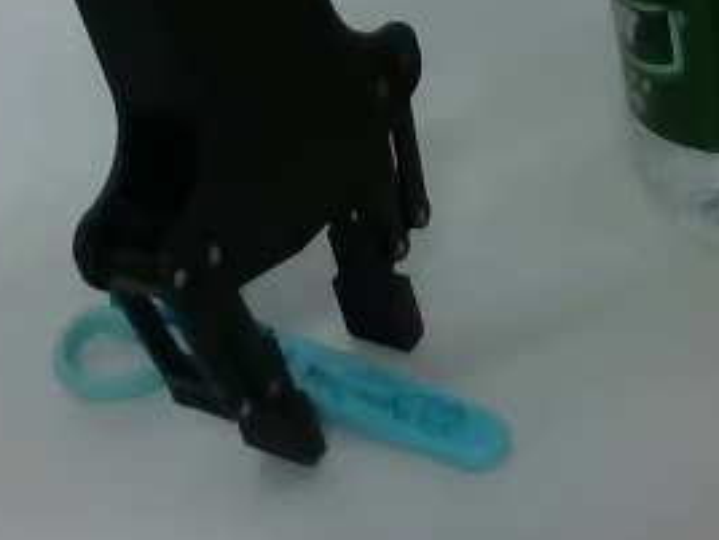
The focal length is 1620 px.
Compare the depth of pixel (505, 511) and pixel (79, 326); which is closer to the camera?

pixel (505, 511)

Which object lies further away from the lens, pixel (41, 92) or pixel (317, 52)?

pixel (41, 92)

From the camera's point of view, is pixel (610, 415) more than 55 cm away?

no

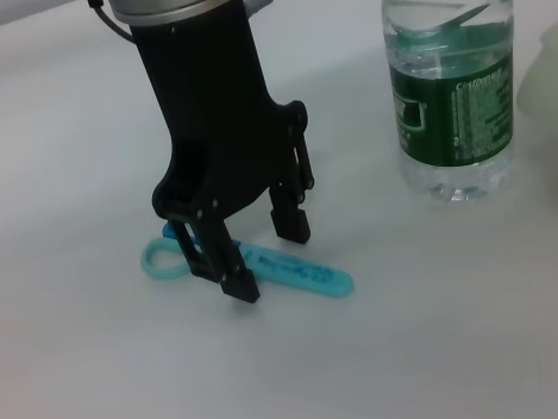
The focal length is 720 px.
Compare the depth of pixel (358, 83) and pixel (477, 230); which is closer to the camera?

pixel (477, 230)

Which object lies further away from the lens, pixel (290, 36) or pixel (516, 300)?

pixel (290, 36)

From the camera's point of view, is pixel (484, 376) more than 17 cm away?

yes

